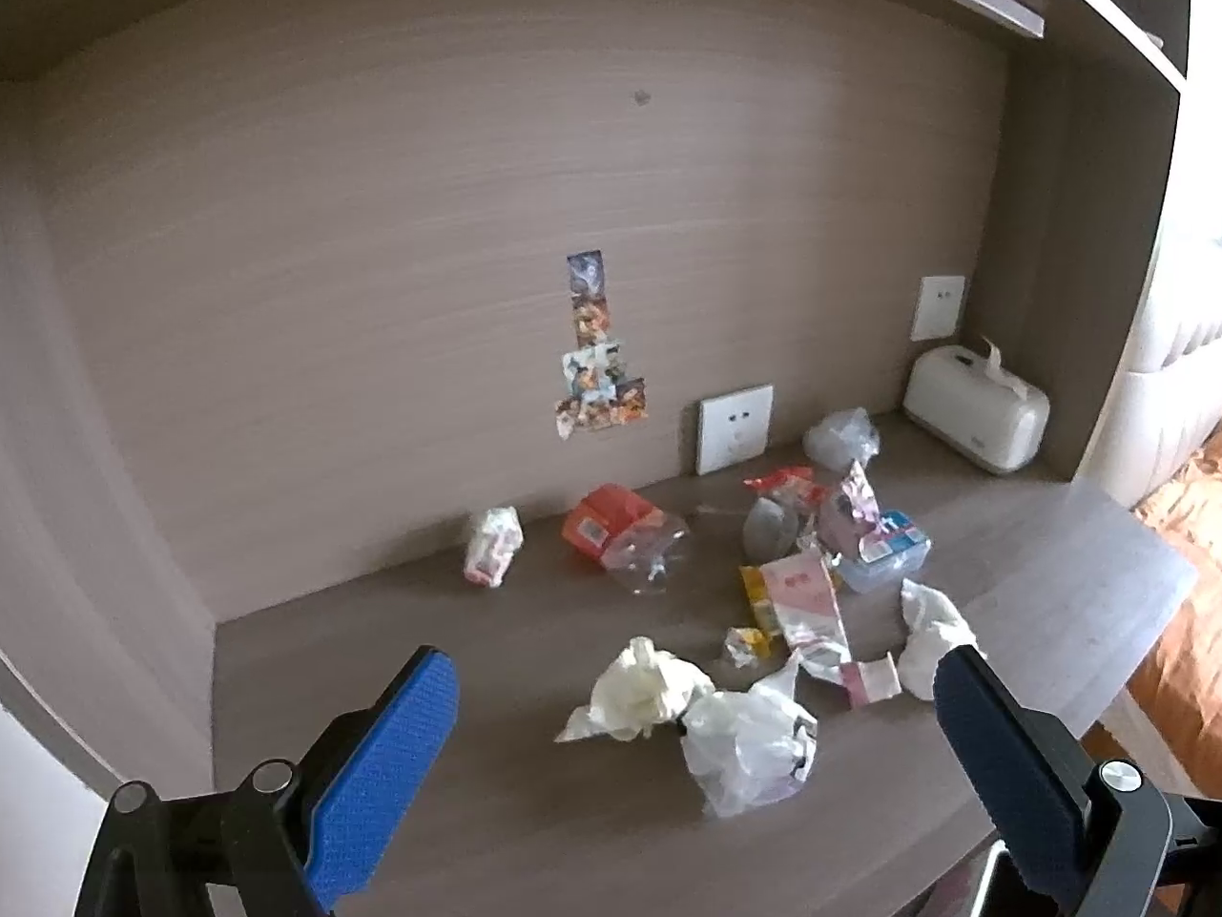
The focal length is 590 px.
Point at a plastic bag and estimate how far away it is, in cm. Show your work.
Pixel: (839, 440)
Opposite edges: (805, 453), (876, 430)
Size in the image = sqrt((876 - 805)**2 + (453 - 430)**2) = 75 px
True size ~ 7.9 cm
Depth = focal length * true size / size in the image = 590 * 7.9 / 75 = 62.1 cm
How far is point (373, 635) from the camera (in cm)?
42.2
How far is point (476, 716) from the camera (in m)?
0.375
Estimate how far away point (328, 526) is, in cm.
42.9
